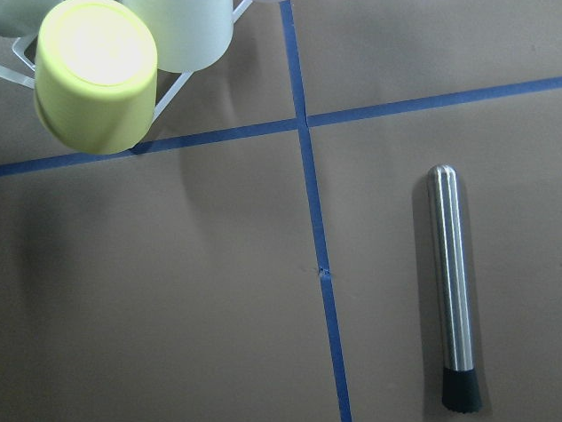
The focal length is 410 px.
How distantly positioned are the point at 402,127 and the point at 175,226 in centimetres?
21.7

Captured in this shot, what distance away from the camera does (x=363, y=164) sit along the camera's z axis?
361 millimetres

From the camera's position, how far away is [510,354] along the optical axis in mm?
366

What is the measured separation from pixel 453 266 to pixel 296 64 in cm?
21.8

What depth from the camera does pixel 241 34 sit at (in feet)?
1.173

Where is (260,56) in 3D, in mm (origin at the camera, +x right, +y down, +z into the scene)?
(-18, -134, 358)

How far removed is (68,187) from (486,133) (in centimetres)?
37.0

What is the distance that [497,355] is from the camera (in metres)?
0.367

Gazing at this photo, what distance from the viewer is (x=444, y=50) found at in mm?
354

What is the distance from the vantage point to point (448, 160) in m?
0.359

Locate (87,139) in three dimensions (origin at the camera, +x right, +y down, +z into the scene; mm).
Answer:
(-117, -44, 250)

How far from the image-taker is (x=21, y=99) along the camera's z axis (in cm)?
36.5

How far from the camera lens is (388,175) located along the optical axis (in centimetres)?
36.1

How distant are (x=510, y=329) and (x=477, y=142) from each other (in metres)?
0.167

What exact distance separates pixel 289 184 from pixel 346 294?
11.0 centimetres

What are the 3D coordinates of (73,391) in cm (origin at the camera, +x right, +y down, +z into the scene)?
(-19.1, 16.6, 37.8)

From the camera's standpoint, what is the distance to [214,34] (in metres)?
0.261

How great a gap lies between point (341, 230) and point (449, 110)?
0.455 ft
